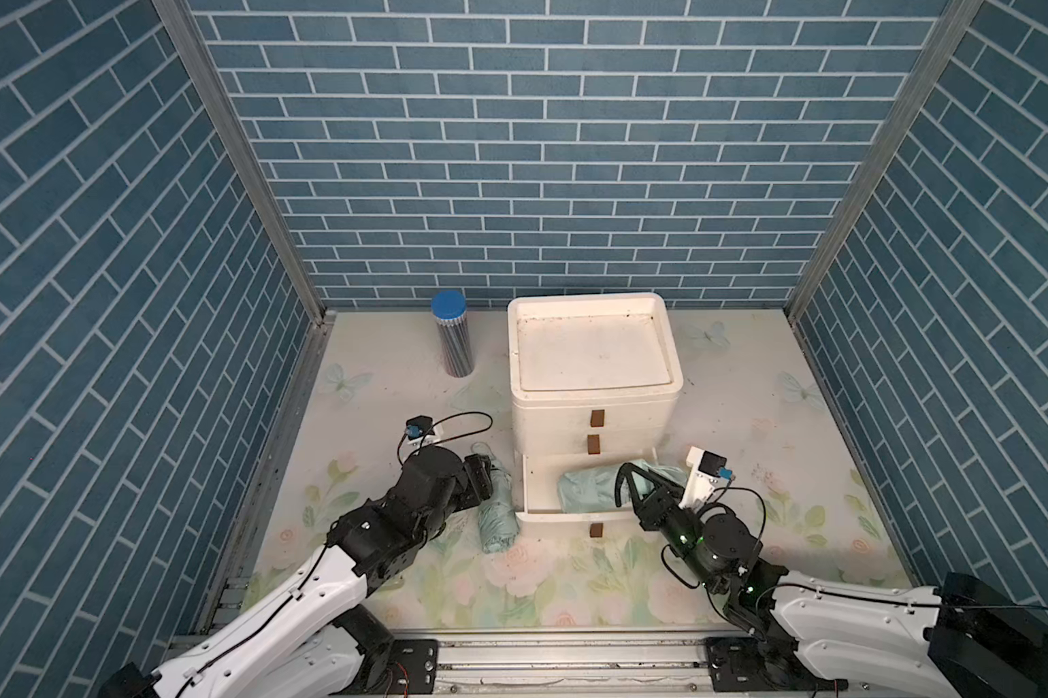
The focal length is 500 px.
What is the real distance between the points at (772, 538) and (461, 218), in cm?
86.5
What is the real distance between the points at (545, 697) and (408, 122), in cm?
97.7
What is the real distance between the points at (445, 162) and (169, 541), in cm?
79.1
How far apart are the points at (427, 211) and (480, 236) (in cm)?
12.4
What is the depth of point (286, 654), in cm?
48.6
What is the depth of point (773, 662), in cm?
66.1
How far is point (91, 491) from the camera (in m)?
0.633
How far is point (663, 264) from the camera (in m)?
1.166
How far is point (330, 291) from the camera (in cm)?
124.0
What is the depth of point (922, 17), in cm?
79.4
